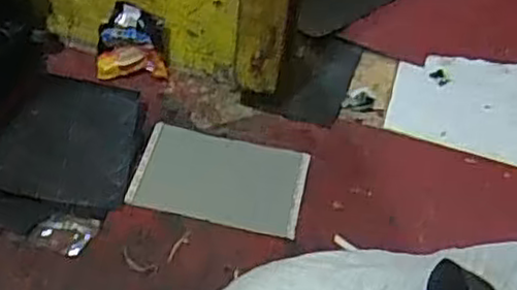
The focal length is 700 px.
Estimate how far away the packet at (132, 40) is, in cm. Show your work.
Opposite edges: (123, 0), (123, 77)
True size ≈ 10.5 cm
Size in the image = 77 - 0 = 77 px
Depth = focal length · true size / size in the image = 700 · 10.5 / 77 = 95.5 cm
